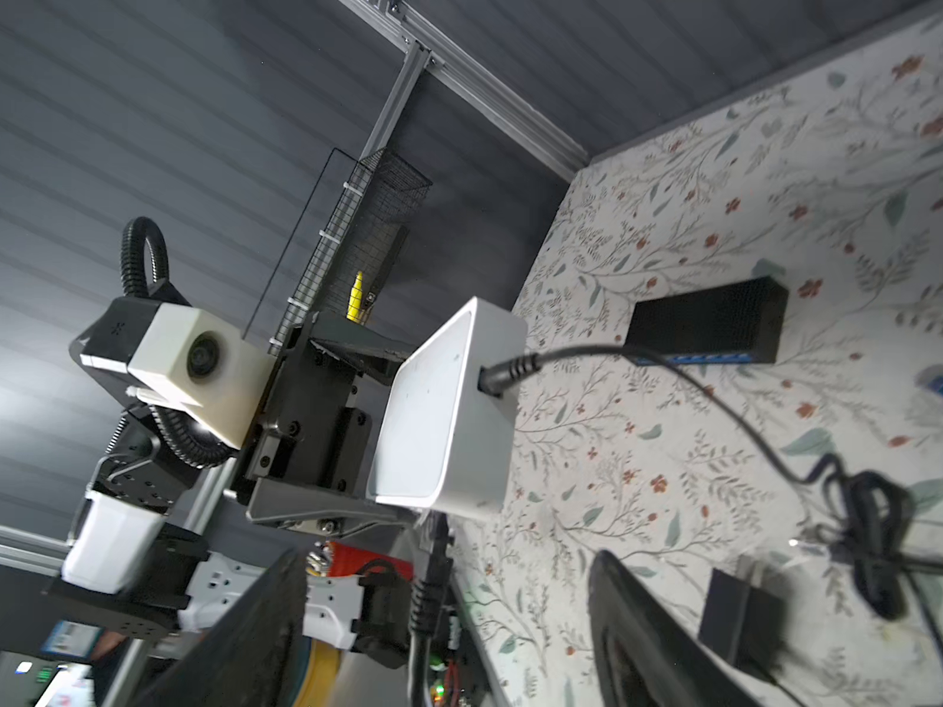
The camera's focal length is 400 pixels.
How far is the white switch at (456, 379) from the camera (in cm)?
12.8
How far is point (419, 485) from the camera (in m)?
0.134
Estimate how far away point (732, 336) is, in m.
0.342
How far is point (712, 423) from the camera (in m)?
0.354
